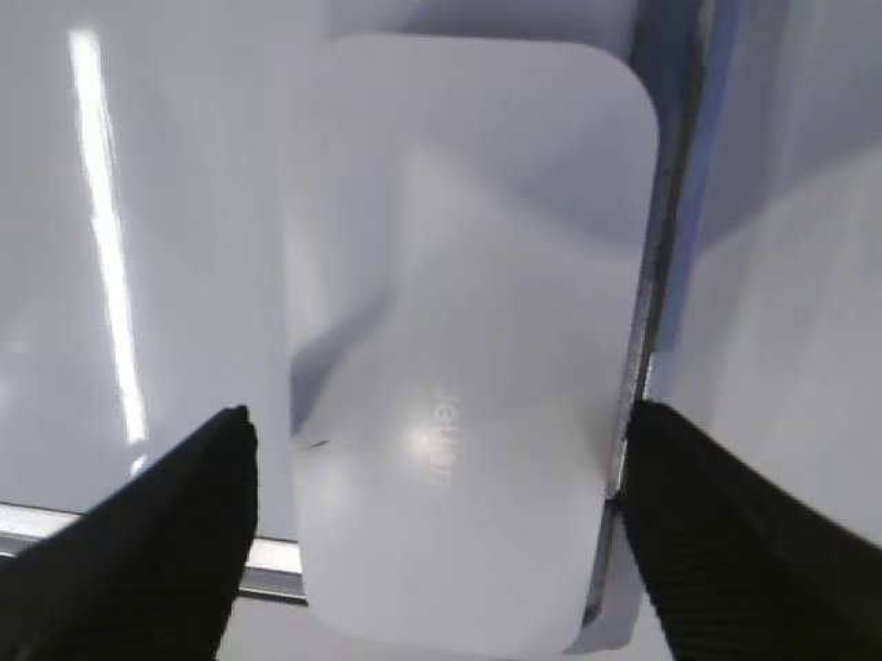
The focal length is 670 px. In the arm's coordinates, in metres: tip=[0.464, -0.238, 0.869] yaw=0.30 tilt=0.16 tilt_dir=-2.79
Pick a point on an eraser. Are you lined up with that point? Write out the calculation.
Eraser: pixel (469, 344)
Going straight down, the gripper lands at: (441, 431)
Error right in the image: about 0.004 m
Error up in the image: about 0.017 m
Image right, in the arm's axes = (cos(yaw), sin(yaw)) = (cos(0.30), sin(0.30)) = (0.955, 0.296)
Image up, in the arm's axes = (-sin(yaw), cos(yaw)) = (-0.296, 0.955)
Move = error right * image right + error up * image up = 0.004 * (0.955, 0.296) + 0.017 * (-0.296, 0.955) = (-0.001, 0.017) m
Target = tip + move = (0.464, -0.238) + (-0.001, 0.017) = (0.463, -0.221) m
Length of the move = sqrt((-0.001)^2 + 0.017^2) = 0.017 m
Lined up (within 0.02 m)? 0.017 < 0.02, so yes
